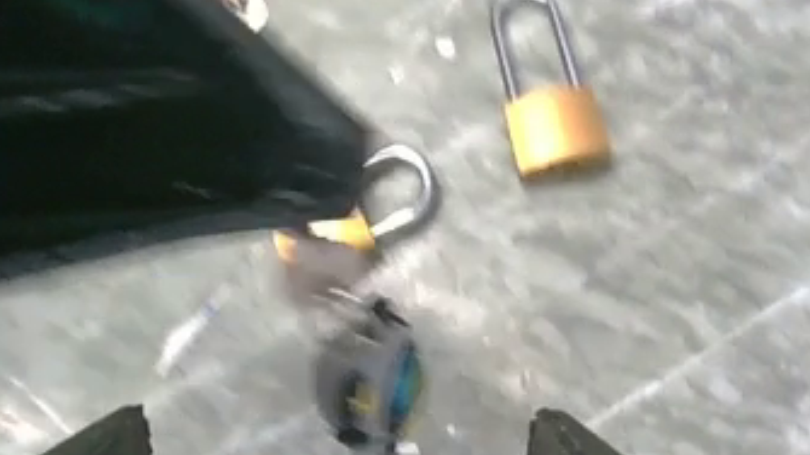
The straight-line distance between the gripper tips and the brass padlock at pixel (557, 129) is 7.4 inches.
